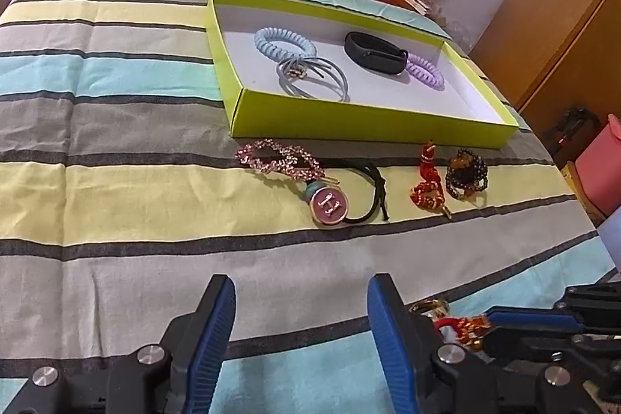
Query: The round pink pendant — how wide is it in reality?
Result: 20mm
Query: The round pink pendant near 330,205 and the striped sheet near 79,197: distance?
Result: 129mm
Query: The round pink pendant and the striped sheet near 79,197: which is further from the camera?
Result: The round pink pendant
